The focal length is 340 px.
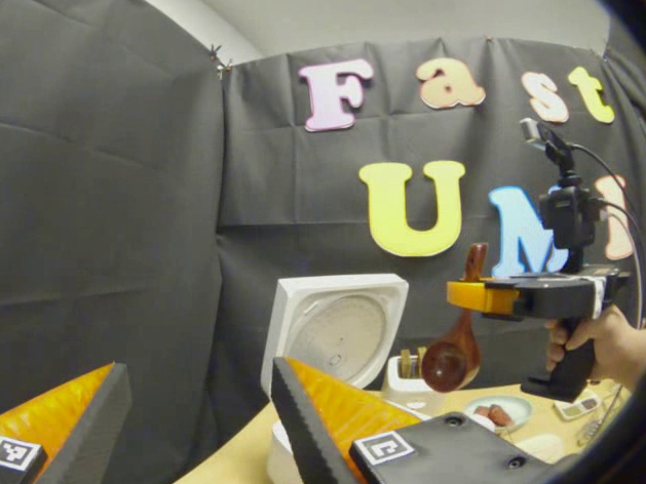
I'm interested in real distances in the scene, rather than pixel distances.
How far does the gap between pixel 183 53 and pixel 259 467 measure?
149.7cm

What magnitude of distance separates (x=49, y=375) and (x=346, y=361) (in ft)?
2.086

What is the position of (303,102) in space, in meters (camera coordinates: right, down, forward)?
(-0.040, -0.621, 1.202)

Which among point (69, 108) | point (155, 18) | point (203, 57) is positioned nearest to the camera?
point (69, 108)

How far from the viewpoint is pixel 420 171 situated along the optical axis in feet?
3.426

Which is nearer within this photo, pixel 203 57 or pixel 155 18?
pixel 155 18

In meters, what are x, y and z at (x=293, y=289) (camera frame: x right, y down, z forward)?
(-0.039, 0.075, 0.455)

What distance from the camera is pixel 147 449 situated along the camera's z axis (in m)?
0.759

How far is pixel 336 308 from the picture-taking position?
1.699 feet

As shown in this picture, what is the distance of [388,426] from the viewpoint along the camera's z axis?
95mm

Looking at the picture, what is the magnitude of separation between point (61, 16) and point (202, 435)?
5.512 feet

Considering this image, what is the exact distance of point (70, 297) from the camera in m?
0.559

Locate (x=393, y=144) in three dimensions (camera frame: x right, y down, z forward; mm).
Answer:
(267, -366, 1085)

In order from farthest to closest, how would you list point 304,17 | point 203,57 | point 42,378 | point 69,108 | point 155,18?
1. point 304,17
2. point 203,57
3. point 155,18
4. point 69,108
5. point 42,378

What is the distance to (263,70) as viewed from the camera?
4.186 feet

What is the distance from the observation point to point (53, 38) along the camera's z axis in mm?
441

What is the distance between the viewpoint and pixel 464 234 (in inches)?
38.57

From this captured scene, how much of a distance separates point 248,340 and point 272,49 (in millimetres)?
3170

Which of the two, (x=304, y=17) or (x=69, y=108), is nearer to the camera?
(x=69, y=108)

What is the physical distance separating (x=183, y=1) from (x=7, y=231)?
2578 mm

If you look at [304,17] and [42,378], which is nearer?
[42,378]

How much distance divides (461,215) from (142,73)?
1.129 meters

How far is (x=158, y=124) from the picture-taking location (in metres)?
0.872
